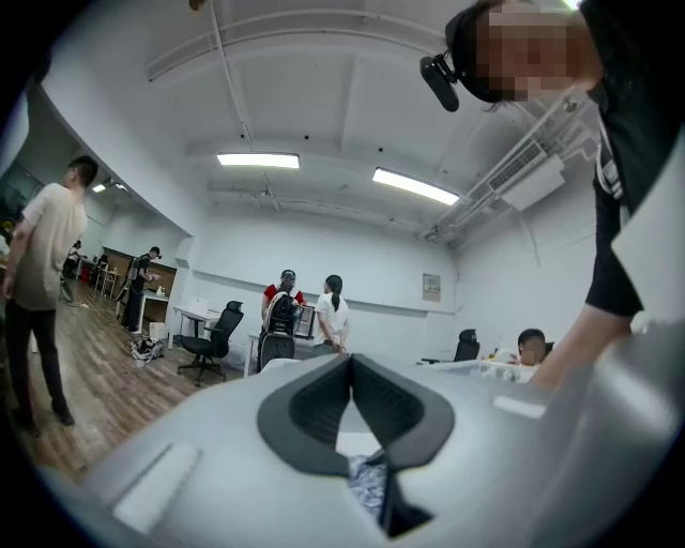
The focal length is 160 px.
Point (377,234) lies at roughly 3.01 m from the camera.
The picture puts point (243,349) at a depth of 2.24 m.
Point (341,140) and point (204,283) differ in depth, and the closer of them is point (341,140).
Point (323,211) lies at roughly 2.90 m from the camera.
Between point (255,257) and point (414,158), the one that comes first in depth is point (414,158).
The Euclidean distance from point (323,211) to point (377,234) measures 1.11 m.
